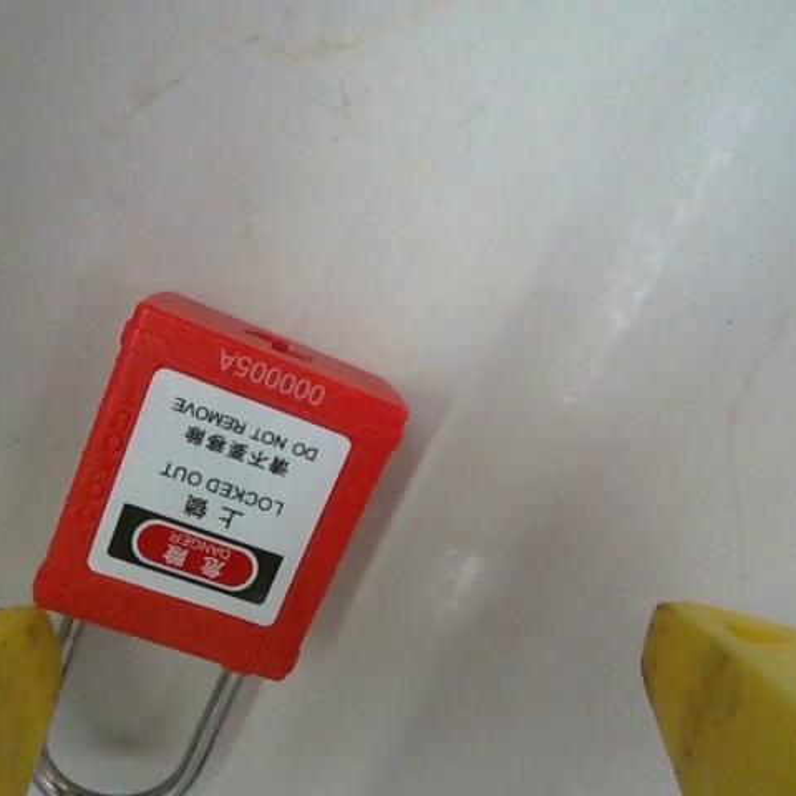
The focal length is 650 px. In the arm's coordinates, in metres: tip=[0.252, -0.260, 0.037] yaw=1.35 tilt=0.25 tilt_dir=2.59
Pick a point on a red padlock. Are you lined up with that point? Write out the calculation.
Red padlock: at (231, 481)
Where the gripper would land: (340, 573)
Error right in the picture ≈ -0.016 m
Error up in the picture ≈ 0.025 m
Picture right, in the arm's axes = (cos(yaw), sin(yaw)) = (cos(1.35), sin(1.35)) = (0.219, 0.976)
Picture up, in the arm's axes = (-sin(yaw), cos(yaw)) = (-0.976, 0.219)
Move = error right * picture right + error up * picture up = -0.016 * (0.219, 0.976) + 0.025 * (-0.976, 0.219) = (-0.028, -0.010) m
Target = tip + move = (0.252, -0.260) + (-0.028, -0.010) = (0.224, -0.270) m
Distance to move = sqrt((-0.028)^2 + (-0.010)^2) = 0.030 m
Lined up (within 0.02 m)? 0.030 >= 0.02, so no
